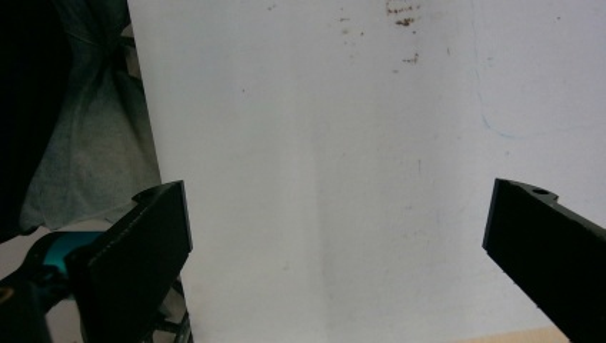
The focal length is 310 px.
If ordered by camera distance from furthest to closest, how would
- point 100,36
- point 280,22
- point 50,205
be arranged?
point 100,36 → point 50,205 → point 280,22

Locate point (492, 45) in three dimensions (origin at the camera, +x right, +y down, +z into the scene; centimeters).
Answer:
(17.2, -11.4, 28.0)

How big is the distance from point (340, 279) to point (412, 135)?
0.151 metres

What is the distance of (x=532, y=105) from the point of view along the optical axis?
0.286 meters

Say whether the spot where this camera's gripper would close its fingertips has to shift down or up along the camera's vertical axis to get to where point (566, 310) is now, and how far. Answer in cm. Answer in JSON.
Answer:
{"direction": "down", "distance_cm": 2.6}

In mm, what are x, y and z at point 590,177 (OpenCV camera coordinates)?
(275, 7, 294)

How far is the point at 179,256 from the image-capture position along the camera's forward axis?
9.1 centimetres

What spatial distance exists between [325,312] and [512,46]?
0.303m

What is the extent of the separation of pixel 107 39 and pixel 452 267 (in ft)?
1.631

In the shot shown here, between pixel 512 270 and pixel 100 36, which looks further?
pixel 100 36

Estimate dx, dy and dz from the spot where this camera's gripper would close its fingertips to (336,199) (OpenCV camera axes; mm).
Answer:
(22, 20, 176)

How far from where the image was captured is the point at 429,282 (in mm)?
299

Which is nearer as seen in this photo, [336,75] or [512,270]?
[512,270]

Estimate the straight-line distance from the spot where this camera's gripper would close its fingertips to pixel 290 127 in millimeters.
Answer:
175

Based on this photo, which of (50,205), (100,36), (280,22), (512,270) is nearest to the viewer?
(512,270)

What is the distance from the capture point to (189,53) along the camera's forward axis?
272 mm

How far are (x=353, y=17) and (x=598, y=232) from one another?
0.842 feet

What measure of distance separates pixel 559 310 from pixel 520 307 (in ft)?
0.975

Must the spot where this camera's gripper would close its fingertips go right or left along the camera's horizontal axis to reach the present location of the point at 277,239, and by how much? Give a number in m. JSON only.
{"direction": "left", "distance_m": 0.032}

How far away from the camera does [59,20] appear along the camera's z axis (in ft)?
1.130

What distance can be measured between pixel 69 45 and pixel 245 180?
28.0 centimetres

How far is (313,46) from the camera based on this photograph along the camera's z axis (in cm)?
27.5

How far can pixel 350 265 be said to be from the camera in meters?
0.295

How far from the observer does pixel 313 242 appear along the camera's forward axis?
29.2 centimetres

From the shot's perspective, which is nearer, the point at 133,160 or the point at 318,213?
the point at 318,213

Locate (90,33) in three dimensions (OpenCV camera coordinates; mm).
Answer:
(-268, -174, 390)

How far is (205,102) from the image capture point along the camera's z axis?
0.277 meters
